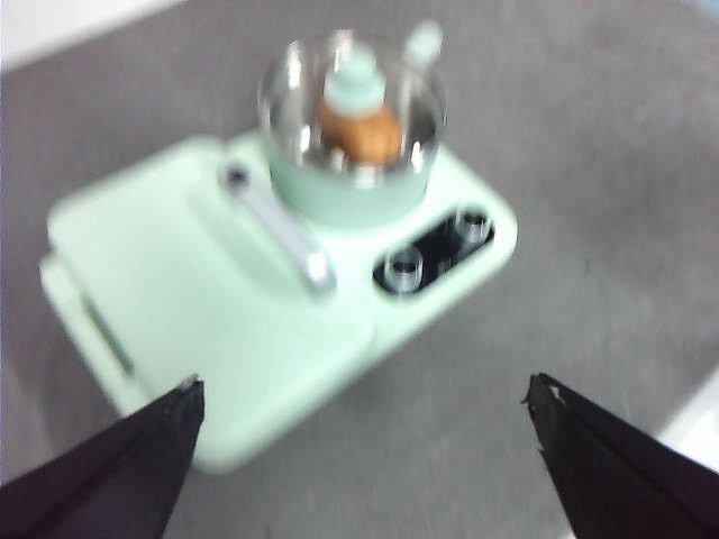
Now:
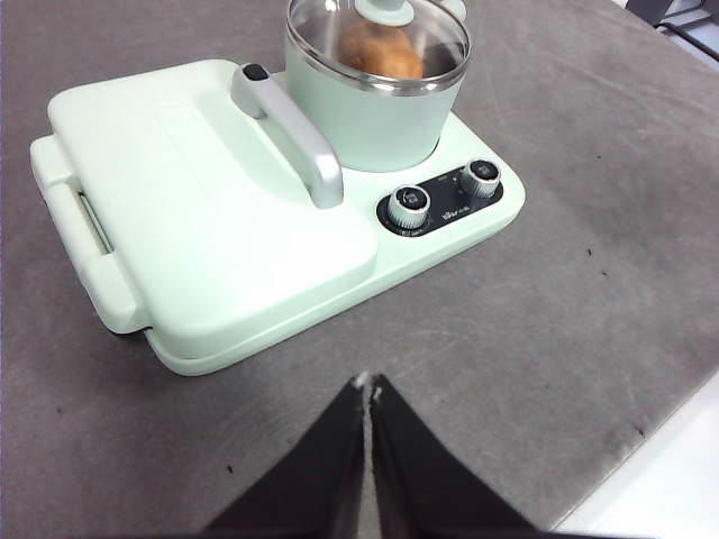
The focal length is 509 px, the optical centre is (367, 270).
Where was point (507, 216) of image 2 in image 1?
[501, 256]
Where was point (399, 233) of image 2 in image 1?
[395, 297]
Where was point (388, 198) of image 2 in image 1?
[383, 264]
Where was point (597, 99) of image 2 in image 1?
[591, 80]
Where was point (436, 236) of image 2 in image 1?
[432, 294]
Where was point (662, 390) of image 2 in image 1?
[659, 404]
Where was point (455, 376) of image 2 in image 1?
[462, 419]
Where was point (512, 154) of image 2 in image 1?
[505, 164]
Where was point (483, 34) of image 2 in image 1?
[468, 20]
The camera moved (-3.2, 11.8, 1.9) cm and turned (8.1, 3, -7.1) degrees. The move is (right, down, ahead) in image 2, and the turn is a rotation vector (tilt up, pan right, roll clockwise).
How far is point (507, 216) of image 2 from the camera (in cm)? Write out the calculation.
Same point in image 1: (501, 256)
Lens distortion: small
Corrected for the turn = (501, 256) rotated by (-8.1, -3, 7.1) degrees = (470, 343)
Shift in y = 343 − 216 = 127 px
Pixels from centre = 343 − 270 = 73 px
Depth = (focal length × move down − pixels from centre × move ahead) ÷ shift = (509 × 11.8 − 73 × 1.9) ÷ 127 = (6006.2 − 138.7) ÷ 127 = 5867.5 ÷ 127 = 46.2 cm
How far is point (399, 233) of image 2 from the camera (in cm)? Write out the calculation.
Same point in image 1: (395, 297)
Lens distortion: small
Corrected for the turn = (395, 297) rotated by (-8.1, -3, 7.1) degrees = (360, 372)
Shift in y = 372 − 233 = 139 px
Pixels from centre = 372 − 270 = 102 px
Depth = (focal length × move down − pixels from centre × move ahead) ÷ shift = (509 × 11.8 − 102 × 1.9) ÷ 139 = (6006.2 − 193.8) ÷ 139 = 5812.4 ÷ 139 = 41.8 cm
